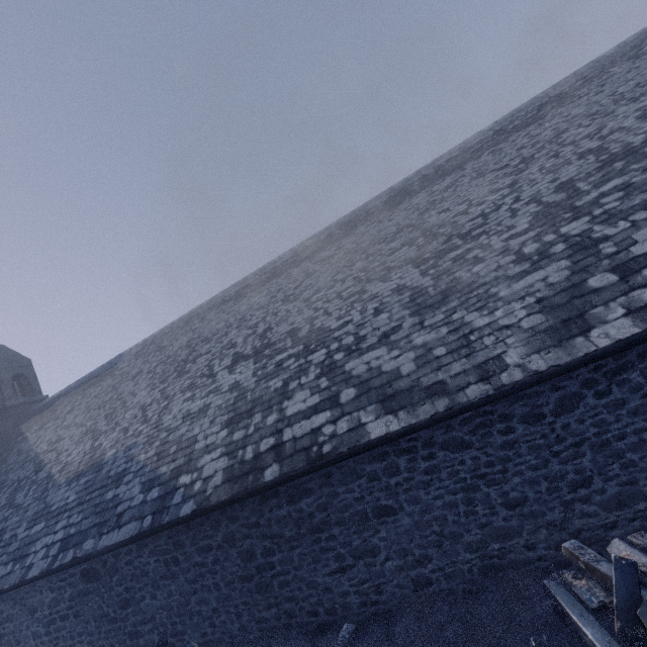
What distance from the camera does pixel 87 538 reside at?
7.42 metres

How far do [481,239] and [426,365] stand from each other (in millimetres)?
3539

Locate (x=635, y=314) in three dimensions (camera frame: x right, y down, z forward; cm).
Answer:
(420, -12, 436)

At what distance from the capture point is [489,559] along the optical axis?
488 centimetres

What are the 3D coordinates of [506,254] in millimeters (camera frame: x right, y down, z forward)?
(3667, -1384, 6465)

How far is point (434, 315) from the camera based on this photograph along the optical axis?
21.0 feet

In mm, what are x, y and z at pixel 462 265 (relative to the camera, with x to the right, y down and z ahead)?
(3001, -1255, 6984)

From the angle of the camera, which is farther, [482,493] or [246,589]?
[246,589]

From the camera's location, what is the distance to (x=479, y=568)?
4.93 meters

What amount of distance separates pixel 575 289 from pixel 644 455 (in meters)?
2.44

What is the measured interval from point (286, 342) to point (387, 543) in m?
4.95

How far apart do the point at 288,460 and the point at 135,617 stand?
5180 millimetres

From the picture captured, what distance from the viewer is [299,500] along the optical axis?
5.79 m

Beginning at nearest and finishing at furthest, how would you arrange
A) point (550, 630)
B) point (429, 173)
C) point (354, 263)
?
1. point (550, 630)
2. point (354, 263)
3. point (429, 173)

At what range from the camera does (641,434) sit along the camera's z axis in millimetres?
4340

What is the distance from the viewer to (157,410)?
967 cm

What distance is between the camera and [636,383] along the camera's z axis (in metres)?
4.36

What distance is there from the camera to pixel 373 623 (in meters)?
5.40

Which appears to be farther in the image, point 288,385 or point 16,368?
point 16,368

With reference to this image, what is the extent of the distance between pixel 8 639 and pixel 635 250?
52.1ft

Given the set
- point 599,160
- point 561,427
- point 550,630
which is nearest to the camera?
point 550,630

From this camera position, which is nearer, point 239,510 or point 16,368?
point 239,510

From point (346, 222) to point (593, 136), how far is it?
23.1ft
